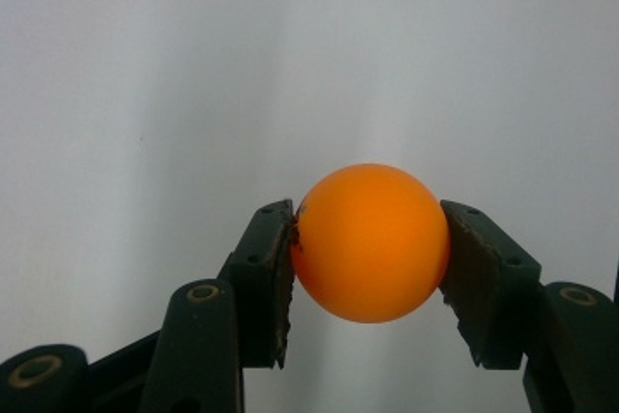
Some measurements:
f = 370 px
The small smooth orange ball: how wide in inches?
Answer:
1.3in
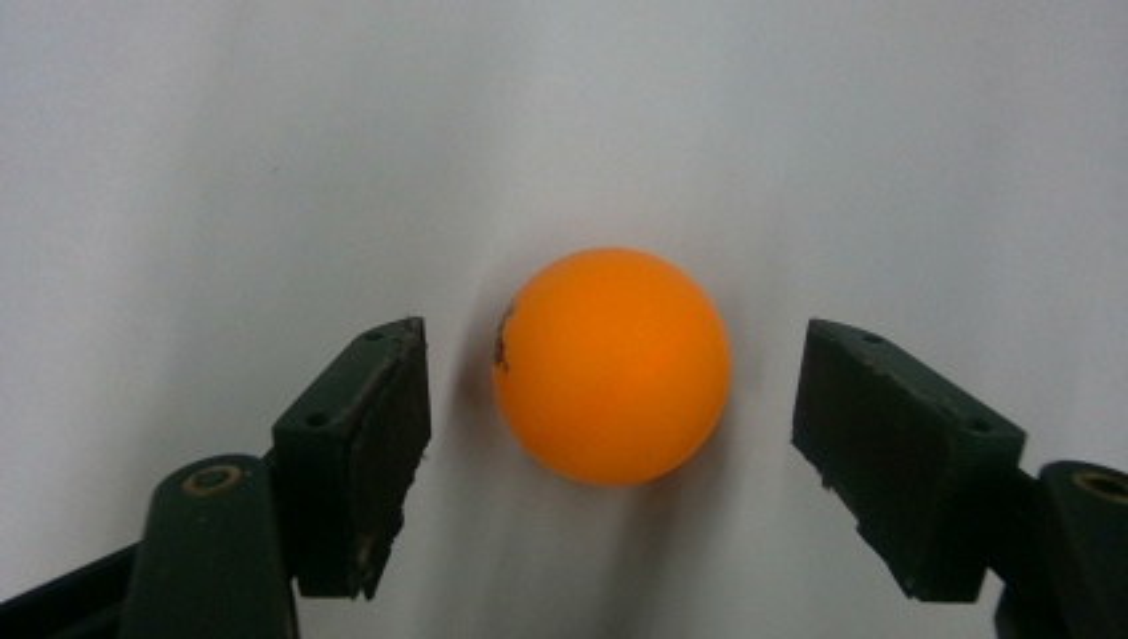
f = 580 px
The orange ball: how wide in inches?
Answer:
1.5in
